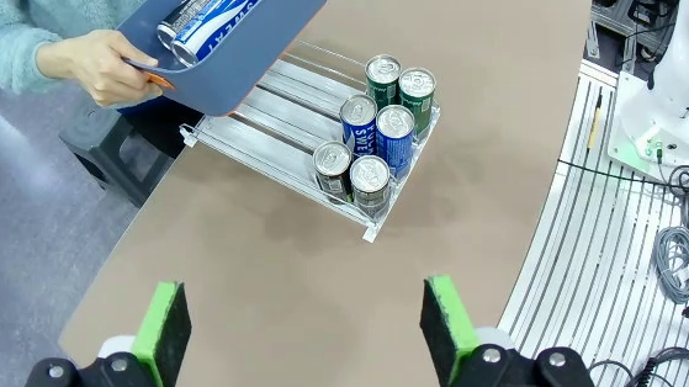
the blue can @ (396,121) ↔ the dark can @ (330,157) distance:
3.9 inches.
the dark can @ (330,157) width:
1.7 inches.
the blue can @ (396,121) grip opening:
1.9 inches.
